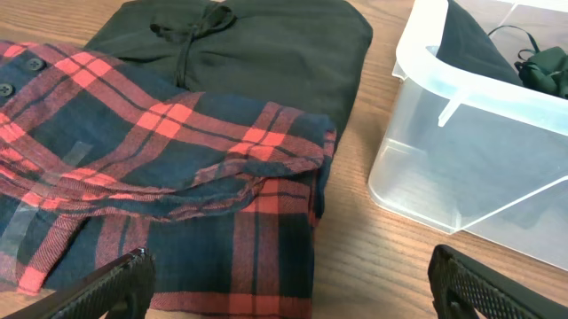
Would taping a card over the left half of the image leave the plaid cloth at [193, 184] mostly uncovered? Return JSON. Answer: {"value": "no"}
Suppose you trimmed away the right half of the picture. Would most of the plaid cloth at [193, 184] remain? Return JSON. Answer: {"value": "yes"}
